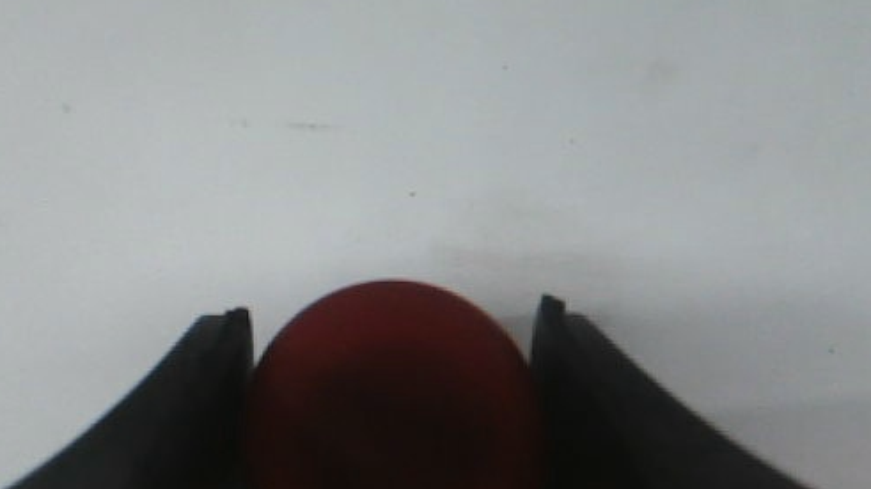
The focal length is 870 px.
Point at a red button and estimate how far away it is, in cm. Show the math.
Location: (392, 438)
Opposite edges: (243, 444), (540, 444)
Apparent size = 540 - 243 = 297 px
Actual size ~ 3.3 cm
Depth = focal length * actual size / apparent size = 870 * 3.3 / 297 = 9.7 cm
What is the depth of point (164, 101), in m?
0.185
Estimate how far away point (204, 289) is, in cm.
17.5
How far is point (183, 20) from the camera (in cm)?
18.9
